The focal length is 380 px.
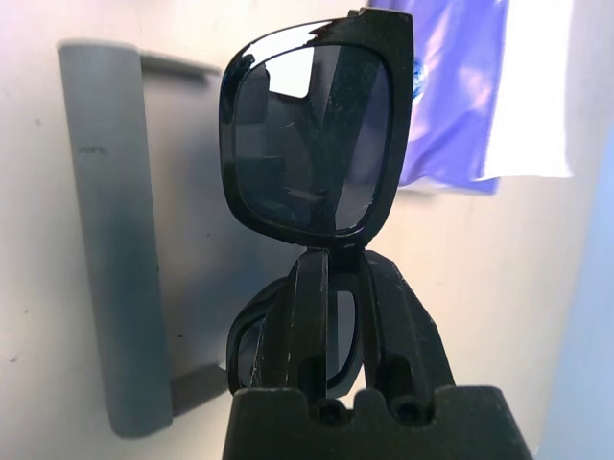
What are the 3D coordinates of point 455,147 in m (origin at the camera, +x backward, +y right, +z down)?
(-0.214, 0.085, -0.047)

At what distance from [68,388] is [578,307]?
1.34 m

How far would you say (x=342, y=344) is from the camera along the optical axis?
13.0 centimetres

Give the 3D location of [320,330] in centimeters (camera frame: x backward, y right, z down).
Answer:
(-8.4, 0.3, 2.3)

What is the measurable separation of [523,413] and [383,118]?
0.87 m

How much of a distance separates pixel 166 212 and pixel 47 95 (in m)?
0.06

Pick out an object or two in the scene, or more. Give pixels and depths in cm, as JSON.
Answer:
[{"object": "black sunglasses", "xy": [312, 135], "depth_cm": 10.6}]

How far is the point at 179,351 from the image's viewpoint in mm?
183

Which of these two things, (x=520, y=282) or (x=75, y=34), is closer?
(x=75, y=34)

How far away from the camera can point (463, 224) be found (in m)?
0.39

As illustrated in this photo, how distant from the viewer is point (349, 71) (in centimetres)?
9.7

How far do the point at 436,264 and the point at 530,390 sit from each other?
23.31 inches

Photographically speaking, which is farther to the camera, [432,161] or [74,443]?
[432,161]

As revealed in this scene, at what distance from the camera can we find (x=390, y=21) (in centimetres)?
9.0

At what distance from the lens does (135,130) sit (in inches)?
5.07

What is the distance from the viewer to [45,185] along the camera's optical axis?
133mm

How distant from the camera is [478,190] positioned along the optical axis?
0.24m
